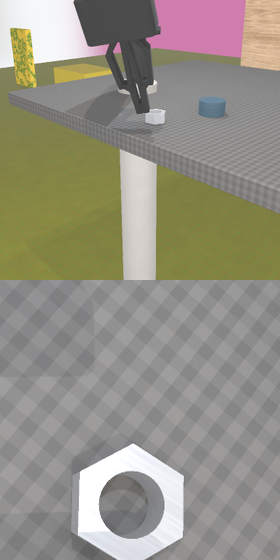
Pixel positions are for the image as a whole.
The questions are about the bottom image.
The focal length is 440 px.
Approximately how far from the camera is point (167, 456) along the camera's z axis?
0.504ft

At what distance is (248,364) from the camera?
169mm

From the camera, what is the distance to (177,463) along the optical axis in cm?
15.4

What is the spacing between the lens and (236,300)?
0.564 ft

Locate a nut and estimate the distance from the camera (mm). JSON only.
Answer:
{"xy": [159, 512], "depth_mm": 136}

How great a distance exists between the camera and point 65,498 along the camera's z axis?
14.1cm

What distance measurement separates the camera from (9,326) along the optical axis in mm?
147

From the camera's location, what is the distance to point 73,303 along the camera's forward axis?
0.507 feet

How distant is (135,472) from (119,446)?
1.6cm

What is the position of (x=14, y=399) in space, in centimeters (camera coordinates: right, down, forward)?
(-4.1, -0.7, 14.3)

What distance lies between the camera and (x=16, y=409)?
142mm

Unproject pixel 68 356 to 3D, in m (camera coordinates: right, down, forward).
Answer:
(-0.024, -0.021, 0.151)
